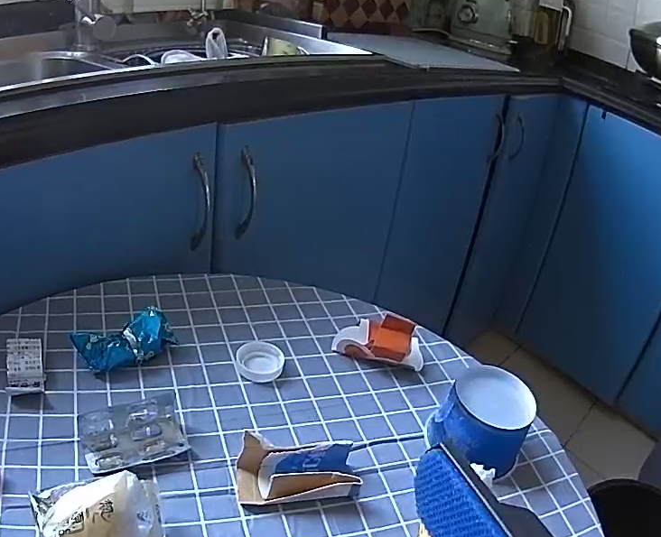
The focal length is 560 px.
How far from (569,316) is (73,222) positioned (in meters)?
1.336

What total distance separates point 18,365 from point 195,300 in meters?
0.185

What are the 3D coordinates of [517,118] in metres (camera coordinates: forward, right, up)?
(1.107, 0.407, 0.311)

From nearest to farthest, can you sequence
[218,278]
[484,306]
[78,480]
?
[78,480], [218,278], [484,306]

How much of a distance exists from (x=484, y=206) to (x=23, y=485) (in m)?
1.064

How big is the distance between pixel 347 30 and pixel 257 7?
0.735 feet

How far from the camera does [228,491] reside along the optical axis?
0.343 meters

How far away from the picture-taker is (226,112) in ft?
1.855

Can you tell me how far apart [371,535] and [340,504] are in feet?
0.104

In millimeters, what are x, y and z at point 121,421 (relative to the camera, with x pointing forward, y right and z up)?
(356, -142, -106)

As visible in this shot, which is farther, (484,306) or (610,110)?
(484,306)

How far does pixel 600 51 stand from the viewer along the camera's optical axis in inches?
63.47

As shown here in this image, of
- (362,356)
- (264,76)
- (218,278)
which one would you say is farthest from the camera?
(264,76)

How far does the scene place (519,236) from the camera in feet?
4.766

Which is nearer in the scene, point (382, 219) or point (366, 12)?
point (382, 219)

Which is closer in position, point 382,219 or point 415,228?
point 382,219

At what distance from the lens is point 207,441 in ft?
1.231

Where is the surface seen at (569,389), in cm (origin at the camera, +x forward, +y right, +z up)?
(148.0, 70.3, -32.4)

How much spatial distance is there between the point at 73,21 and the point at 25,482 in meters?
0.836

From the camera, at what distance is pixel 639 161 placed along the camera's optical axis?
3.924ft

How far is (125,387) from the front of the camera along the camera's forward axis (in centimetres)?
40.4

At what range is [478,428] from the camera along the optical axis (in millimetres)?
377

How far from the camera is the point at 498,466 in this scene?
0.388 meters
